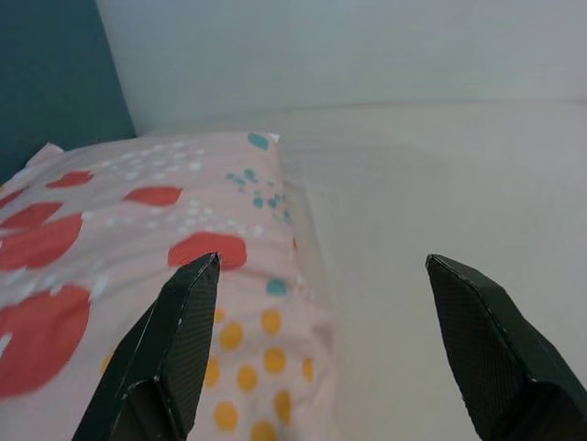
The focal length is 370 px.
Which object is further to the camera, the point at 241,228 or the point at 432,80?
the point at 432,80

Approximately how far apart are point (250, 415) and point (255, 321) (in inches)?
2.02

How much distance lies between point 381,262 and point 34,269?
323mm

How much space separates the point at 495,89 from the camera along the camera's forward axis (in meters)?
0.864

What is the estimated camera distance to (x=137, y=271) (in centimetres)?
23.7

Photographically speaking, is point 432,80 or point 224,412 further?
point 432,80

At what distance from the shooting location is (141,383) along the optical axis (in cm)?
6.5

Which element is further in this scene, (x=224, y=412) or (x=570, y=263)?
(x=570, y=263)

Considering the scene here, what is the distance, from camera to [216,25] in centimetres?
78.9

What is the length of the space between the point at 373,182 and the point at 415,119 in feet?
0.986

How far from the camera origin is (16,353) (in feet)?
0.634

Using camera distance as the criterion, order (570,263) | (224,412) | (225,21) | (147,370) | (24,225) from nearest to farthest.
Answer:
(147,370), (224,412), (24,225), (570,263), (225,21)

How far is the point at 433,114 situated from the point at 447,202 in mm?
367

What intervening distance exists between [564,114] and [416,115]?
0.318 meters

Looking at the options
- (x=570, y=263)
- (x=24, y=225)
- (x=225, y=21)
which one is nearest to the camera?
(x=24, y=225)

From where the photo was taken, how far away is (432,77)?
2.788ft

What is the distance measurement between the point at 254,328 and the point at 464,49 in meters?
0.849

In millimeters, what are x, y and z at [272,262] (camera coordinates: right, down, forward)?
(-16, 36, 291)

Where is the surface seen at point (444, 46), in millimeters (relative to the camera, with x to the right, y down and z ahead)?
(335, -374, 823)

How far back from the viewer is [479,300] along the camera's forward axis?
0.082m

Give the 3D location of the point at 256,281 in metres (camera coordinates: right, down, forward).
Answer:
(-0.026, 0.046, 0.262)

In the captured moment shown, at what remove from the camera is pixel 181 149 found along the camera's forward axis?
0.456 metres

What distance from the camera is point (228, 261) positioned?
263 millimetres
